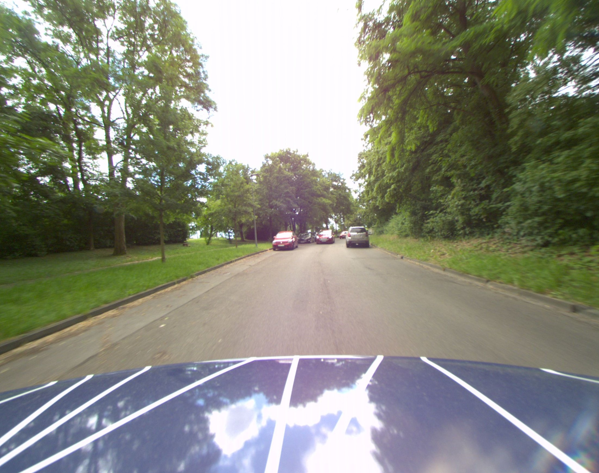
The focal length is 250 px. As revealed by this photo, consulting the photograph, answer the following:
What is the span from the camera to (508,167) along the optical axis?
8.75 metres

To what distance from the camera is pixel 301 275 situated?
9.21 metres

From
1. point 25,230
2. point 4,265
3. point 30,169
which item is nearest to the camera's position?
point 30,169

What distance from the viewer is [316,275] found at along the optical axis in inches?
350

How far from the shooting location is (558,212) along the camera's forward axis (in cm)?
624

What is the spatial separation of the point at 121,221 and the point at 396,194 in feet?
58.5

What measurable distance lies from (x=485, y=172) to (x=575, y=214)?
11.3ft

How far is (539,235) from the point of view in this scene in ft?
22.6

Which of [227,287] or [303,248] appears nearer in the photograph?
[227,287]

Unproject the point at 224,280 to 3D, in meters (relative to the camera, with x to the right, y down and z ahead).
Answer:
(-2.60, 1.53, 8.56)

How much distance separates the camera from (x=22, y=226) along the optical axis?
12.7m

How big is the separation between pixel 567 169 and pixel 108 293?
36.1ft

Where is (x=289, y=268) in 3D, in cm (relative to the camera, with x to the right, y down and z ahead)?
(-44, 140, 1086)

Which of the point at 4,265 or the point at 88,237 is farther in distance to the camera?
the point at 88,237

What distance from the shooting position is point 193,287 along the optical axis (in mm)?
7625

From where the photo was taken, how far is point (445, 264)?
29.5ft

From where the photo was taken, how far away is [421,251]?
11.4 m

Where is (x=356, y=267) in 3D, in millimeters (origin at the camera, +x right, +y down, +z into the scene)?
(2402, 1307, 10557)

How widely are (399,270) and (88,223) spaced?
19.8m

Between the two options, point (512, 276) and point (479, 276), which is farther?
point (479, 276)

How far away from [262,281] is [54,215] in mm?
13605

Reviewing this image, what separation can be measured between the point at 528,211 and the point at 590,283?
2653 millimetres

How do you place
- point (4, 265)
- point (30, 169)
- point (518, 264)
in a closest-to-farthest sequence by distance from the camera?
point (30, 169), point (518, 264), point (4, 265)
